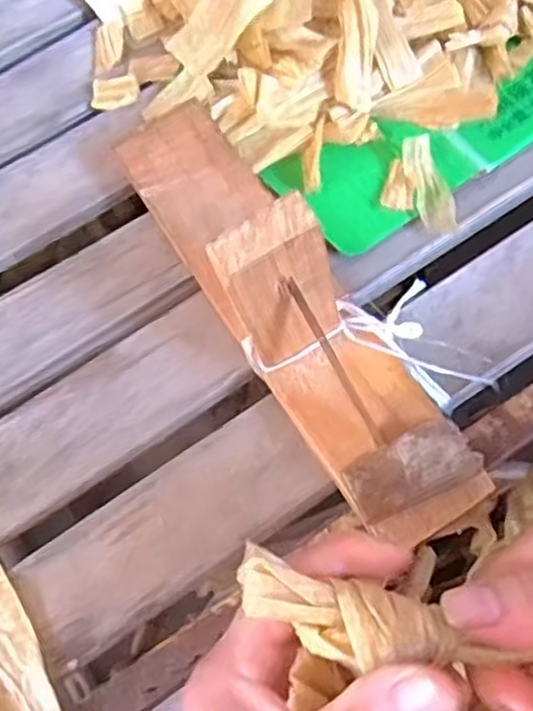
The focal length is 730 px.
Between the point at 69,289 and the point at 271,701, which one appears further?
the point at 69,289

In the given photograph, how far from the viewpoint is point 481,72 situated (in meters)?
0.434

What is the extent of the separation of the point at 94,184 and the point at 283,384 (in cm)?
18.4

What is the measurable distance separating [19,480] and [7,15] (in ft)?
1.065

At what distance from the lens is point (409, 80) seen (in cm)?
41.8

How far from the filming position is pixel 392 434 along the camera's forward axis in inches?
13.51

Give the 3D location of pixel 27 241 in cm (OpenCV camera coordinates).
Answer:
(-14.0, -6.7, 43.7)

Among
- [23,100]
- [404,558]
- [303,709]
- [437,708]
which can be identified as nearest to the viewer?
[437,708]

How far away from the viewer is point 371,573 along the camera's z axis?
0.246m

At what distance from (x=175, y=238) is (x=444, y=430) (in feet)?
0.575

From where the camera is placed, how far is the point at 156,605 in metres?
0.350

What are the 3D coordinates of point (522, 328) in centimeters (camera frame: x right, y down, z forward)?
(13.5, -1.4, 38.0)

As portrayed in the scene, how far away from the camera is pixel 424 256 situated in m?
0.395

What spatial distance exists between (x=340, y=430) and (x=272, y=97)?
19.4 centimetres

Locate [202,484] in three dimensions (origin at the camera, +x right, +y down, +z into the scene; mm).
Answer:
(-32, 65, 368)

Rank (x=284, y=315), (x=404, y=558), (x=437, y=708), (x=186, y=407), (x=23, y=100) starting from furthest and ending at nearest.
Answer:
(x=23, y=100)
(x=186, y=407)
(x=284, y=315)
(x=404, y=558)
(x=437, y=708)

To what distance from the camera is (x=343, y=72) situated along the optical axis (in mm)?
413

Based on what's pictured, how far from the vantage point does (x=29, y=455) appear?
0.387 m

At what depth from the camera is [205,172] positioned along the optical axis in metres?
0.409

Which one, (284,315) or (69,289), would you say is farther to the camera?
(69,289)

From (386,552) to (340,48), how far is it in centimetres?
28.9

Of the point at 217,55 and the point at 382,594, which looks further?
the point at 217,55

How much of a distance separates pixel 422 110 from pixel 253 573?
30.0cm
